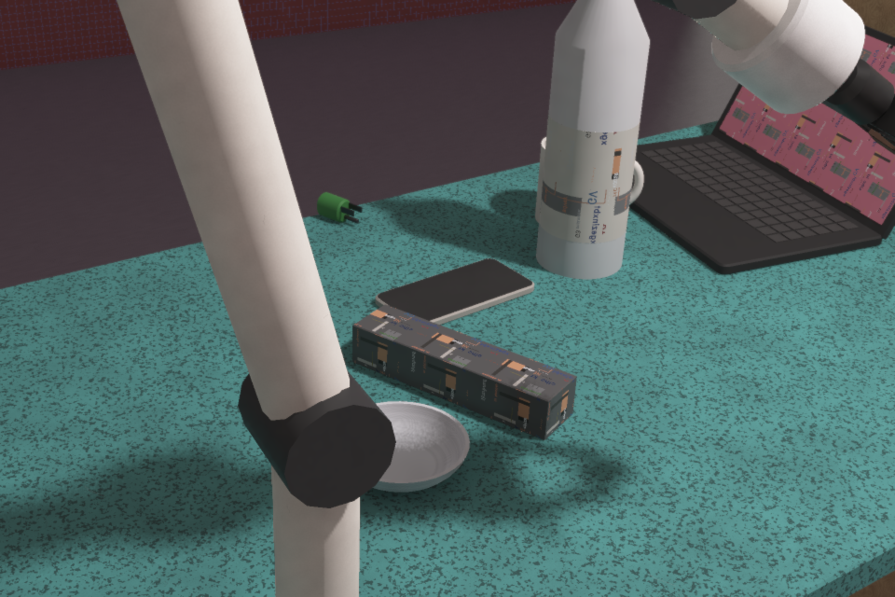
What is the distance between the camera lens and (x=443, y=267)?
122.0 cm

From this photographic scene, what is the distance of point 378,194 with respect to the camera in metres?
3.14

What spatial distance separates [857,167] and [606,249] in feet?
1.14

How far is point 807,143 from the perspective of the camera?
1.42 metres

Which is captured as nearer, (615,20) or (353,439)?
(353,439)

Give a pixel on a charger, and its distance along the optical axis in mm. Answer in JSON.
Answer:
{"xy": [337, 208], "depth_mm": 1286}

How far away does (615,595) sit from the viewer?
812mm

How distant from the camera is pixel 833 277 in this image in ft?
4.06

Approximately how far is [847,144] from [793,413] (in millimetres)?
473

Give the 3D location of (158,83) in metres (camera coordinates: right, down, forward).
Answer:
(-0.122, -0.091, 0.514)

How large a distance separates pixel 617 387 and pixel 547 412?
0.11 meters

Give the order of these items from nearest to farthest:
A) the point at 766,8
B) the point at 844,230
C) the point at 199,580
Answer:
the point at 766,8
the point at 199,580
the point at 844,230

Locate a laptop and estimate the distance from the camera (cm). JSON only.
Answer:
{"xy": [773, 182], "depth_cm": 141.8}

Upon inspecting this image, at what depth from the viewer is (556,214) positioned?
119.0cm

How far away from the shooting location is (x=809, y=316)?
1.16m

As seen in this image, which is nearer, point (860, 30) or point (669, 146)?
point (860, 30)

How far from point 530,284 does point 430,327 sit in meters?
0.17

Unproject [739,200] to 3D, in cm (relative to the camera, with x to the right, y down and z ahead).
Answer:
(32.8, -11.0, 136.7)

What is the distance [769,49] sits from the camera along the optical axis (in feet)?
2.25
